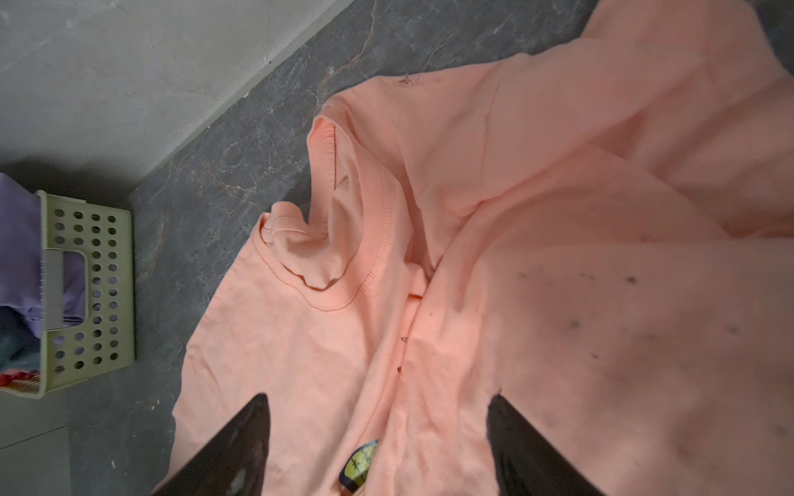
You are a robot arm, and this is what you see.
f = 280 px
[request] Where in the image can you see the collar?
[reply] x=343, y=214
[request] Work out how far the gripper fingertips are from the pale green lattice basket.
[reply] 411 mm.
